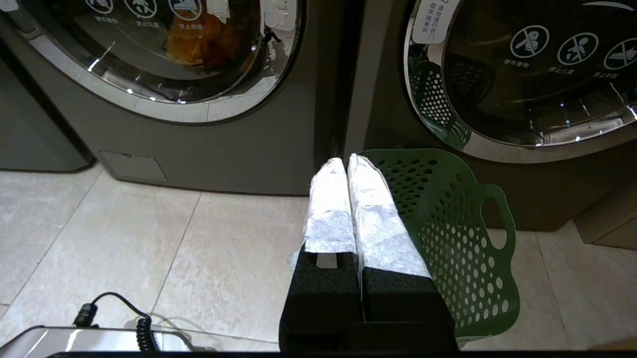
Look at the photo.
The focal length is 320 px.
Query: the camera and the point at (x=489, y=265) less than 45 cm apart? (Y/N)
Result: N.
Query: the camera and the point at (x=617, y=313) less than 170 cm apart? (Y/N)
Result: Y.
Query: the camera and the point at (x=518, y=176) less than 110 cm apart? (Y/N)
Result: Y.
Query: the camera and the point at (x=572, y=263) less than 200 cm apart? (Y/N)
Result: Y.
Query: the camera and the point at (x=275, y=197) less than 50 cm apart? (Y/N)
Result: N.
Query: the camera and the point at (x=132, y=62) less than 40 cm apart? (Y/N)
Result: N.
